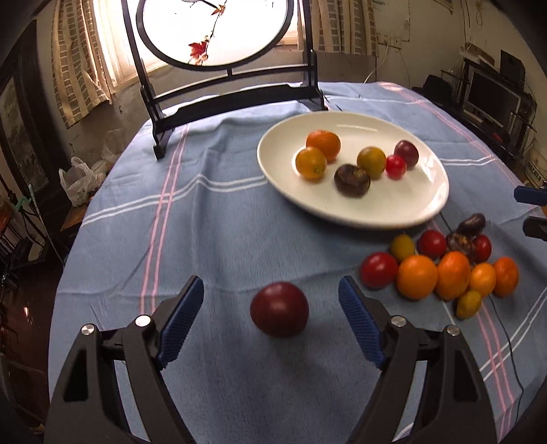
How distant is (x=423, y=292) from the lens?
129mm

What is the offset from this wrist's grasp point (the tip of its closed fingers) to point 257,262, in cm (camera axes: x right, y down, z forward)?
(-1.1, -0.1, 5.5)

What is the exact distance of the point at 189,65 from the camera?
28.8 centimetres

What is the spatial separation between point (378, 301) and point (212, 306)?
123mm

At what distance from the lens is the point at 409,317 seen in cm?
13.4

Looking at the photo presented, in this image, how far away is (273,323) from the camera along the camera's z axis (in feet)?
0.407

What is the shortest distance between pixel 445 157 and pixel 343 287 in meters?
0.366

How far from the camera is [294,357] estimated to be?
130 mm

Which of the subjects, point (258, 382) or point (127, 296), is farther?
point (127, 296)

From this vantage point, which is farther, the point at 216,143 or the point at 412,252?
the point at 216,143

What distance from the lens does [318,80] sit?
3.080ft

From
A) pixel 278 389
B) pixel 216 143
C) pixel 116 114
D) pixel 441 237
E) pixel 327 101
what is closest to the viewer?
pixel 278 389

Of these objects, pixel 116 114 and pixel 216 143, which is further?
pixel 116 114

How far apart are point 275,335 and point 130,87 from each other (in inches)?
49.57

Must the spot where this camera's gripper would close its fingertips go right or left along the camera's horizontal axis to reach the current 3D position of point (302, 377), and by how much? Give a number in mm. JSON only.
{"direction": "right", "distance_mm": 23}

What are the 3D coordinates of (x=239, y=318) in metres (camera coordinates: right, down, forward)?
(-0.025, 0.074, 0.152)

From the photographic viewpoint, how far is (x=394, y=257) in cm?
15.1

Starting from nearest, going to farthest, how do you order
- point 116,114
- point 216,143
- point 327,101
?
point 216,143 < point 327,101 < point 116,114

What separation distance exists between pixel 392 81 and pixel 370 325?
141.9 centimetres

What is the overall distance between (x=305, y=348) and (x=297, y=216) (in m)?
0.130

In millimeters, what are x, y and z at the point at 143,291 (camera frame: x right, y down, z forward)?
(-127, 66, 174)

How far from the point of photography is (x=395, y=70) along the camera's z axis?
846 millimetres

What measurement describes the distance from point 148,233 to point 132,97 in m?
1.080

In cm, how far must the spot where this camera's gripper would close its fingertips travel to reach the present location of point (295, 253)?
6.2

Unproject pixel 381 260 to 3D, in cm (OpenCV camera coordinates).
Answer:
(8.7, 2.8, 14.8)

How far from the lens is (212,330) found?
0.474 feet

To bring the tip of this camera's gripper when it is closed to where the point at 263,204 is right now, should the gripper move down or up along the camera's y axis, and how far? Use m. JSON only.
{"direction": "up", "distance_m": 0.058}
